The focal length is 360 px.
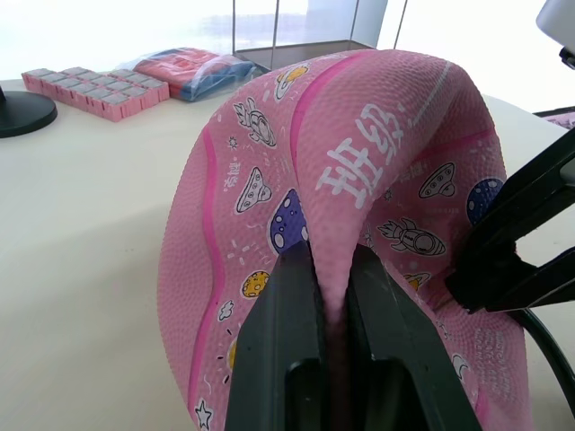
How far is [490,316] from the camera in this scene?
132 mm

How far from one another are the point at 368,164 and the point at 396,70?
1.35 inches

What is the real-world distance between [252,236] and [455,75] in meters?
0.083

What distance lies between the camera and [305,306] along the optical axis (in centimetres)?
6.2

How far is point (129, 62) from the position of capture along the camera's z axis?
0.522 metres

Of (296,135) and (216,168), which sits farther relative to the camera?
(216,168)

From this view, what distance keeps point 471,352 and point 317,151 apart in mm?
99

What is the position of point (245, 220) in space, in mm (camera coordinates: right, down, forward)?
(-15, 1, 124)

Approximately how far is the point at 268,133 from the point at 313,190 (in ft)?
0.153

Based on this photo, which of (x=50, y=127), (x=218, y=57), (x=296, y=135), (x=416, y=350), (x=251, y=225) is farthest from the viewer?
(x=218, y=57)

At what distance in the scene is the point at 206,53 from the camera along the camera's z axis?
0.533m

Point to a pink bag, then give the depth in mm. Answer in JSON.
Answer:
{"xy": [359, 135], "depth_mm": 77}

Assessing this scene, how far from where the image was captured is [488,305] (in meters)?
0.128

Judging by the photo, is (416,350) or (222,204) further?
(222,204)

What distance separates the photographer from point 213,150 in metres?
0.137

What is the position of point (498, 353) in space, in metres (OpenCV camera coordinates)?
(0.076, 0.049, 0.128)

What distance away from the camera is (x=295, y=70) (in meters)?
0.104

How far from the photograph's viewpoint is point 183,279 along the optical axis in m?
0.134
